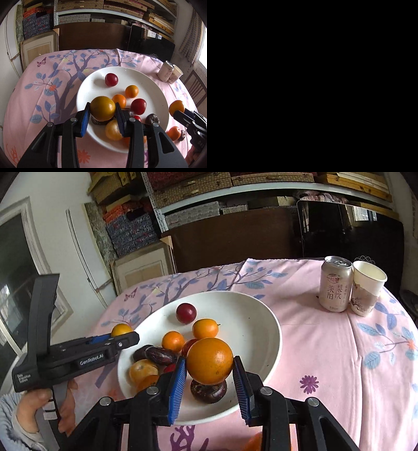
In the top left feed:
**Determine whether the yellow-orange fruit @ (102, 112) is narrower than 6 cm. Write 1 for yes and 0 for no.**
1

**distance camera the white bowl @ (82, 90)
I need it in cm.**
Depth: 18.4 cm.

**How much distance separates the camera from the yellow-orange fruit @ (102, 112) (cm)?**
The camera is 9.7 cm from the yellow-orange fruit @ (102, 112).

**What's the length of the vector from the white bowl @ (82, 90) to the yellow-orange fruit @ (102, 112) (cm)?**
~10.2 cm

